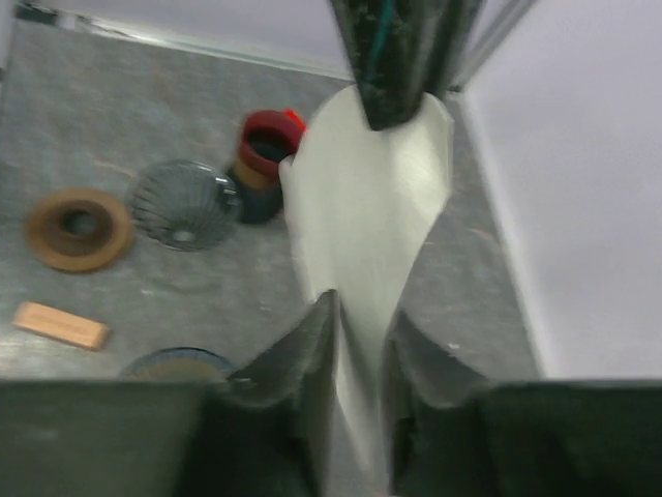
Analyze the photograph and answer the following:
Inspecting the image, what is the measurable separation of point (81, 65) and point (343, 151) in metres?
0.614

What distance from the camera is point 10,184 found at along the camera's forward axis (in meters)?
0.510

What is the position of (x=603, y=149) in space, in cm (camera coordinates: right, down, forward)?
(38.5, -14.0, 60.3)

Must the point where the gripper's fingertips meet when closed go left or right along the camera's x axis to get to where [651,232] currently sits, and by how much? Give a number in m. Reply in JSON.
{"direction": "right", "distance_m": 0.400}

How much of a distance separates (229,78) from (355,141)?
0.622 meters

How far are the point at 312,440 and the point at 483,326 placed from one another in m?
0.607

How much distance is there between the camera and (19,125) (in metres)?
0.540

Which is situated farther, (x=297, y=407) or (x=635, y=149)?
(x=635, y=149)

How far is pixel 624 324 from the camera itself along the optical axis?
0.568 m

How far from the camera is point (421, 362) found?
85 millimetres

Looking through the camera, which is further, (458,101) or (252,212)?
(458,101)

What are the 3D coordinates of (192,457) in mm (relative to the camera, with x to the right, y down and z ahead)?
(-12, 19, 41)

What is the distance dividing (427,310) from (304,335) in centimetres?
55.1

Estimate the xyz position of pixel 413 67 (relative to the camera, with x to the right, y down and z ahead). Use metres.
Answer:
(0.015, -0.033, 0.082)

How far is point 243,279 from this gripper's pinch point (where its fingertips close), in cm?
42.3

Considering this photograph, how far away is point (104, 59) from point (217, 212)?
0.288m

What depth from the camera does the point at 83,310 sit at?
0.482 metres

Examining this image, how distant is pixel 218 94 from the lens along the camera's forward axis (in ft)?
2.156

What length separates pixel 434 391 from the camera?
0.223 ft

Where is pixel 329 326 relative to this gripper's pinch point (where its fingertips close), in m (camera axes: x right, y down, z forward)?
(-0.009, 0.004, -0.028)

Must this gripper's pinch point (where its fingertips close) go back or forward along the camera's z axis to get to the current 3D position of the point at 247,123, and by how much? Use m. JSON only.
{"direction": "forward", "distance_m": 0.346}

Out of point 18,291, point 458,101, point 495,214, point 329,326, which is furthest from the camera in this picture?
point 458,101

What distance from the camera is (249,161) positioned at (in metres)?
0.489

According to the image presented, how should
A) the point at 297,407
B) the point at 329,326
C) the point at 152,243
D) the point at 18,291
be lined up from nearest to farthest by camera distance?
1. the point at 297,407
2. the point at 329,326
3. the point at 18,291
4. the point at 152,243

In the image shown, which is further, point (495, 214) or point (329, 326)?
point (495, 214)

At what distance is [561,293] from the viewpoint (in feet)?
2.161

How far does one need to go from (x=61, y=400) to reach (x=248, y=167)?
0.480 meters
